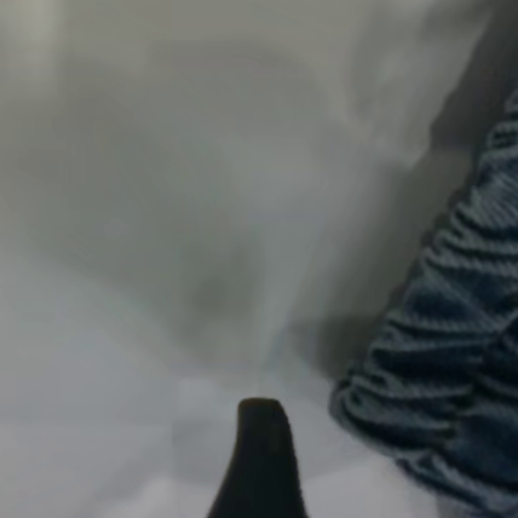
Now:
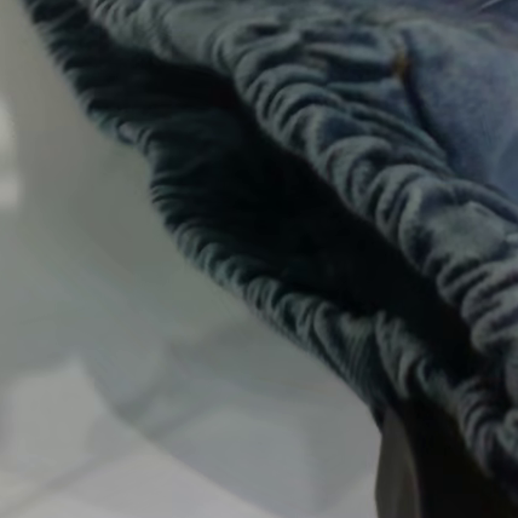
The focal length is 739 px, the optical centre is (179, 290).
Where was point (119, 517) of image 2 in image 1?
out of view
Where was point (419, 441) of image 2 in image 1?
on the gripper
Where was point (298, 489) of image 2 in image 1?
out of view
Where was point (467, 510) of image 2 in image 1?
on the gripper
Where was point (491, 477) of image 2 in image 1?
on the gripper
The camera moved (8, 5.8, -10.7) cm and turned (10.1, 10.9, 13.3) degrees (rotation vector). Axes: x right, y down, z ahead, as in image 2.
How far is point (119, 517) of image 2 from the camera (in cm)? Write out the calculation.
Match in image 1: out of view, so can't triangulate
Depth by eye: about 29.3 cm
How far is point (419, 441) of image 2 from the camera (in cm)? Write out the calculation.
Match in image 1: it moves with the camera, so can't triangulate
Depth by eye: about 10.8 cm
